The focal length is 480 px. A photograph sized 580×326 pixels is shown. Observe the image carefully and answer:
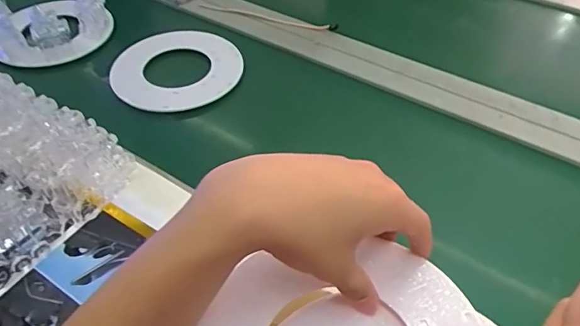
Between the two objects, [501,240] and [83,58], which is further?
[83,58]

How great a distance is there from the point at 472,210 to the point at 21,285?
561 mm

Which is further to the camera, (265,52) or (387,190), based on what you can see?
(265,52)

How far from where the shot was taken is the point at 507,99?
692 mm

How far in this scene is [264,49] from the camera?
2.500ft

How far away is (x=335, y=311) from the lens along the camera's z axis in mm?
338

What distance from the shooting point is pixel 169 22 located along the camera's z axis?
0.803m

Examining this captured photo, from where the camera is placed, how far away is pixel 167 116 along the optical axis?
0.657 metres

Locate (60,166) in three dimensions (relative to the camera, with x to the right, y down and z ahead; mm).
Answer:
(-226, 3, 470)

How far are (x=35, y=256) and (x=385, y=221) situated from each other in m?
0.376

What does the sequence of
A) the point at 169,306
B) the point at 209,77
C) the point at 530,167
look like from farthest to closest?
the point at 209,77 → the point at 530,167 → the point at 169,306

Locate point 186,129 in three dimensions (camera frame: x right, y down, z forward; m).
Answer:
(-0.144, -0.046, 0.665)

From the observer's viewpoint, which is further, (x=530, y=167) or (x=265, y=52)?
(x=265, y=52)

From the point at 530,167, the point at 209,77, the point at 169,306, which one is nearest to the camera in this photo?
the point at 169,306

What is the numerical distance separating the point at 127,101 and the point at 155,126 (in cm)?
5.7

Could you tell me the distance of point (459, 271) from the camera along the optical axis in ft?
2.242

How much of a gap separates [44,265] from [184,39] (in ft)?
1.365

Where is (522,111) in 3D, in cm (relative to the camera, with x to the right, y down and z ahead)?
(32.5, -7.2, 66.7)

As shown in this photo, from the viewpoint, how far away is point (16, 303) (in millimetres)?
460

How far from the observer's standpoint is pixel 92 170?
0.515 m

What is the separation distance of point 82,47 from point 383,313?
0.647m

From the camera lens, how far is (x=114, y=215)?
54.2 centimetres

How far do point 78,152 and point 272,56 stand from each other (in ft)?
1.174
